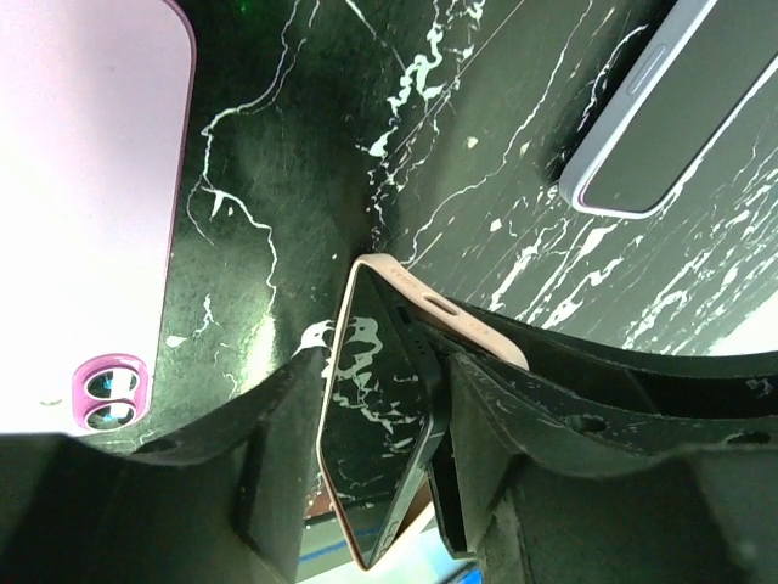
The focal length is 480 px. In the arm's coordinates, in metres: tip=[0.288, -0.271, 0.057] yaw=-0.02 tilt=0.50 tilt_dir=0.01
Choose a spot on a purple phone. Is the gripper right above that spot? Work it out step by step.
Purple phone: at (95, 72)
Where the gripper would land: (327, 266)
Error right in the image ~ -0.046 m
Error up in the image ~ 0.082 m
Image right, in the arm's axes = (cos(yaw), sin(yaw)) = (cos(-0.02), sin(-0.02)) = (1.000, -0.020)
Image up, in the arm's axes = (-sin(yaw), cos(yaw)) = (0.020, 1.000)
Move = error right * image right + error up * image up = -0.046 * (1.000, -0.020) + 0.082 * (0.020, 1.000) = (-0.044, 0.083) m
Target = tip + move = (0.288, -0.271) + (-0.044, 0.083) = (0.244, -0.188) m
Length of the move = sqrt((-0.044)**2 + 0.083**2) = 0.094 m
Lined up (within 0.02 m)? 0.094 >= 0.02, so no
